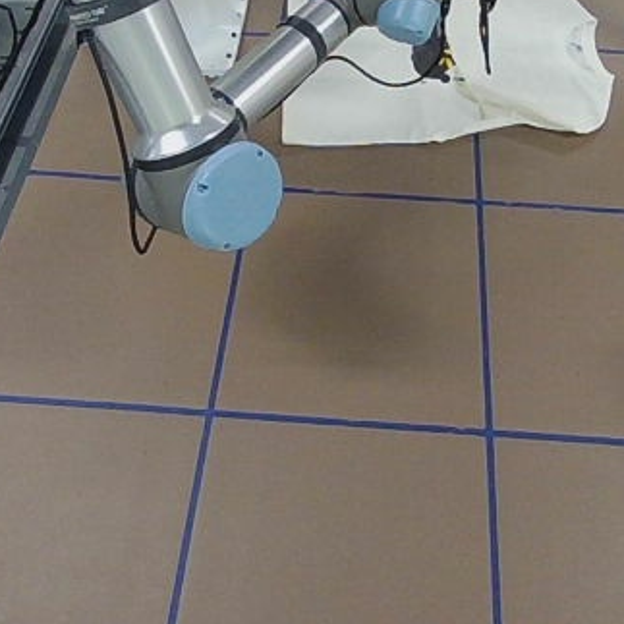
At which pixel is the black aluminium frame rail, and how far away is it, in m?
(6, 58), 2.448 m
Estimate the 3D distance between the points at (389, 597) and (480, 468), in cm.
20.4
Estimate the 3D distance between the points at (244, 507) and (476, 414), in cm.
34.6
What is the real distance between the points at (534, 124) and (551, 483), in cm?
64.5
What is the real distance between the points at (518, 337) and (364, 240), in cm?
29.2
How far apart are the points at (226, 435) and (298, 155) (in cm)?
51.8
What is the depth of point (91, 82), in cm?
139.7
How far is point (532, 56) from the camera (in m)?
1.447
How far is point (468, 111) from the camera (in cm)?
135.6
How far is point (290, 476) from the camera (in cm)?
97.3
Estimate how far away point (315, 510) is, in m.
0.949
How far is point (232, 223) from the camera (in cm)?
73.4
